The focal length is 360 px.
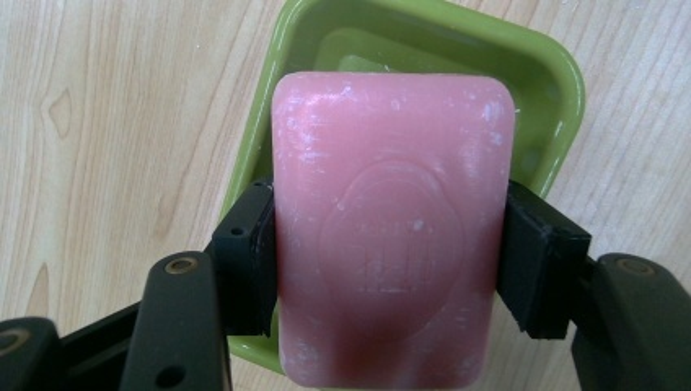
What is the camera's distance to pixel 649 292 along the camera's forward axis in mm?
62

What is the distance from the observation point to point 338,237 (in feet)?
0.246

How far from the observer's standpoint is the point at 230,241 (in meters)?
0.070

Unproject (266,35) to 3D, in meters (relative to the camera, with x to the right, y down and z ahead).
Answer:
(-0.031, -0.063, 0.139)

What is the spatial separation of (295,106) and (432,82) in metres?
0.028

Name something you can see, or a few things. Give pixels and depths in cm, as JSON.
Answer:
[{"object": "green soap dish", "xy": [553, 80], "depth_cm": 9.7}]

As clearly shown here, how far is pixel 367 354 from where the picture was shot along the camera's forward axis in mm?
82

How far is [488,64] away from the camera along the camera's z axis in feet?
0.353

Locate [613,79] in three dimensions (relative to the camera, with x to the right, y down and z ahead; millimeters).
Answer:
(97, -42, 127)

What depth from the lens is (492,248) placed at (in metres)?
0.080

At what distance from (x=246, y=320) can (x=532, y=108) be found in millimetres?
98

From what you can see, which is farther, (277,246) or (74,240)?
(74,240)

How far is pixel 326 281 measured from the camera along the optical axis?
78 mm

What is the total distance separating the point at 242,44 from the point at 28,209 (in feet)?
0.431

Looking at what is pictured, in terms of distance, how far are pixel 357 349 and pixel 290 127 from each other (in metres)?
0.052

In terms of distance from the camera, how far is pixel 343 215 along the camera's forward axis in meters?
0.074

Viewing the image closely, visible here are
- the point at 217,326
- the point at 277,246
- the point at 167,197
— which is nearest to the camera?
the point at 217,326
